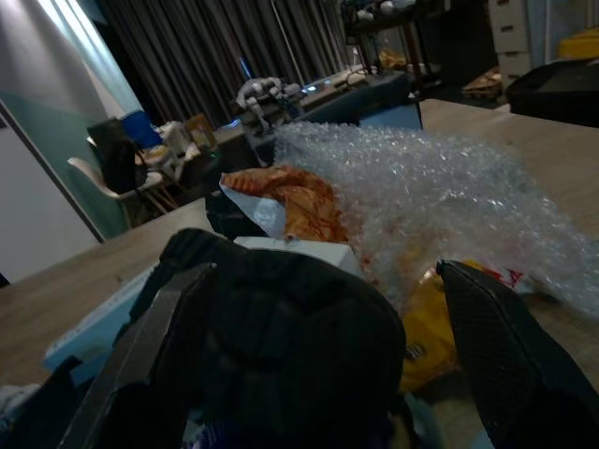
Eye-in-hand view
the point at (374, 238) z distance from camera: 197 mm
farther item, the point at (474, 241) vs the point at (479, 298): the point at (474, 241)
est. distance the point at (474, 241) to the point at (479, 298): 101 mm
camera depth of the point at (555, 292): 165 mm
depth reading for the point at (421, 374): 168 mm
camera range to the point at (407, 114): 450 mm
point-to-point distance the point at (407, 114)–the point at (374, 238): 300 mm
